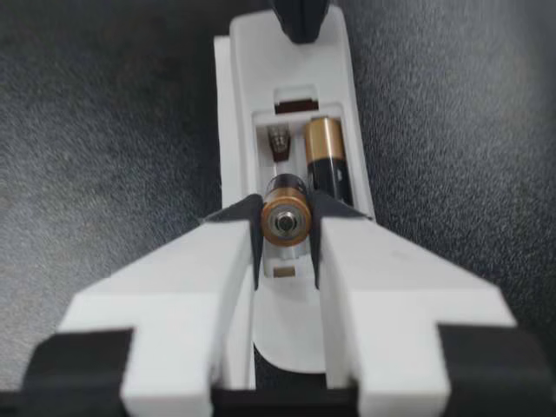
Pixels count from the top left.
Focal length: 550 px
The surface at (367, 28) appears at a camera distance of 0.238 metres.
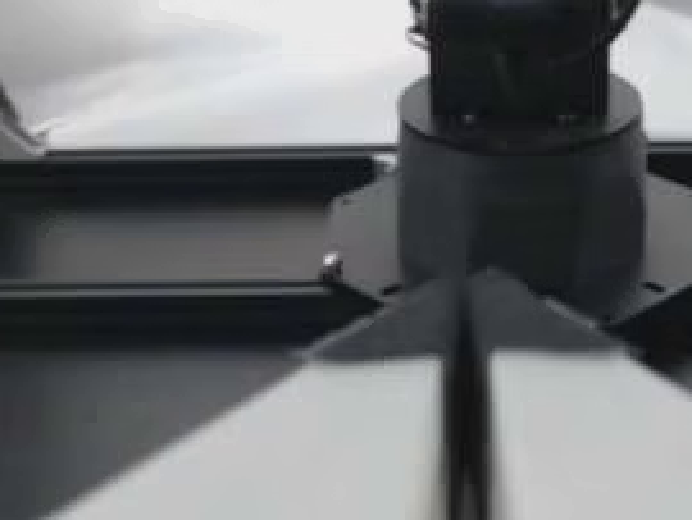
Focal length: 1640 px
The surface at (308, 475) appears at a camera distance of 0.081 metres.
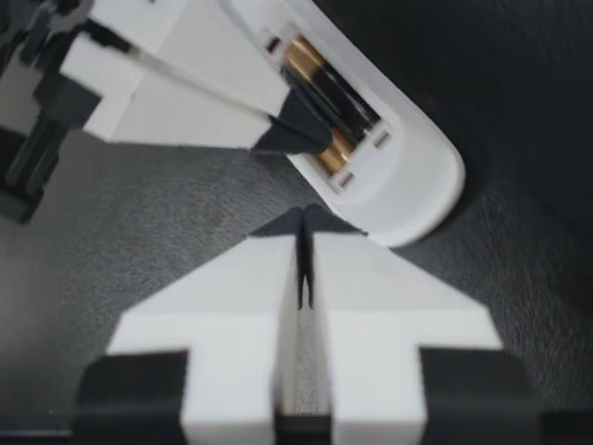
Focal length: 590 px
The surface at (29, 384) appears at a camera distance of 0.362 metres.
